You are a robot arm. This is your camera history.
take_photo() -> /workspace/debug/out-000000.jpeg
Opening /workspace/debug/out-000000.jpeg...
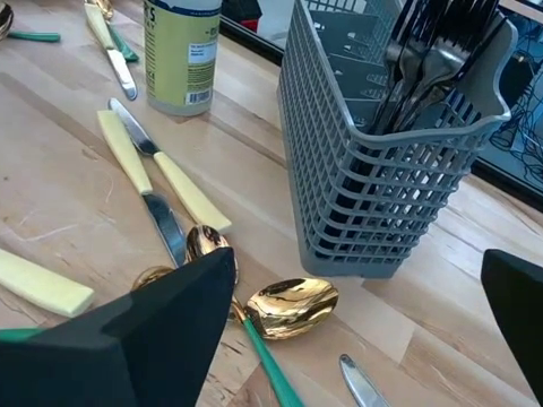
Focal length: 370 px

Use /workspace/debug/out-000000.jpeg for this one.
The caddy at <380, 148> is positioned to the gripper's right.
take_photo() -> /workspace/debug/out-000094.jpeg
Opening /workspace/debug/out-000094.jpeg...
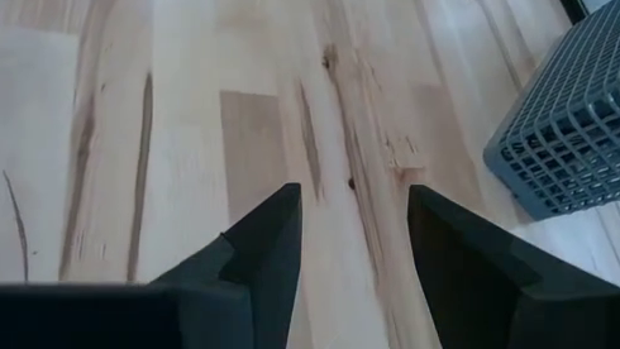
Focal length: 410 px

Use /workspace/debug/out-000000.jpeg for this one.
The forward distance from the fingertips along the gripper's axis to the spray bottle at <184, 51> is 0.28 m.
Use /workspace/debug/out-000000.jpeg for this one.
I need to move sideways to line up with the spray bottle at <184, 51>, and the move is 0.15 m to the left.
